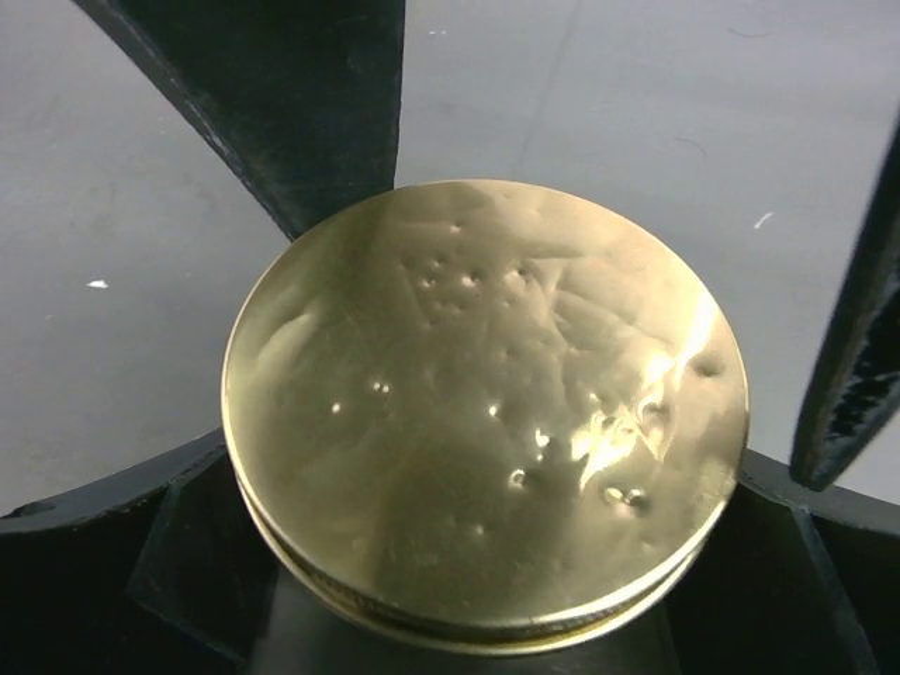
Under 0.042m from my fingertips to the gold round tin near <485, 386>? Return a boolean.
False
